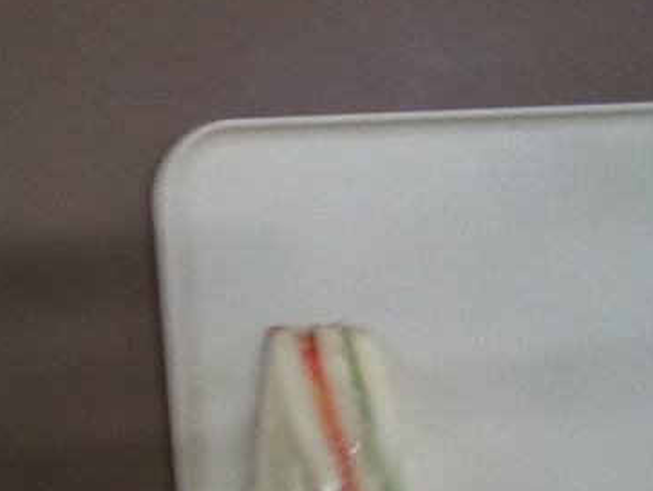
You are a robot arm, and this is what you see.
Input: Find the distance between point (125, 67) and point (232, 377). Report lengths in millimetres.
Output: It comes to 144 millimetres.
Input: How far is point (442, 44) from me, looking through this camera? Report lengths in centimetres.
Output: Its depth is about 32.7 centimetres.
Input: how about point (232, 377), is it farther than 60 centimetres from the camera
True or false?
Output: False.
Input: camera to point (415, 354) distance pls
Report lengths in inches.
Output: 13.3 inches or so.
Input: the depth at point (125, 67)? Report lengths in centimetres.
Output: That's 30.2 centimetres.
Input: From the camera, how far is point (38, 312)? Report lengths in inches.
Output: Point (38, 312) sits about 11.9 inches away.
